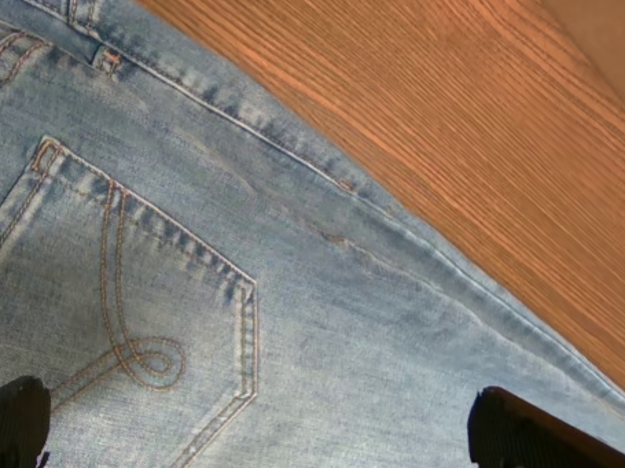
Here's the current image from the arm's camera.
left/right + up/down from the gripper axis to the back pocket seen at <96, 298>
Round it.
The gripper should go 0.08 meters left and 0.05 meters down.
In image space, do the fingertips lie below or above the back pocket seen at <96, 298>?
The fingertips appear below the back pocket seen at <96, 298> in the picture.
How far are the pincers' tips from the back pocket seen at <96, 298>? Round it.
Estimated at 0.15 meters.
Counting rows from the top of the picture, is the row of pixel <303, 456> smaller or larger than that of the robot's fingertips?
The row number is larger for pixel <303, 456>.
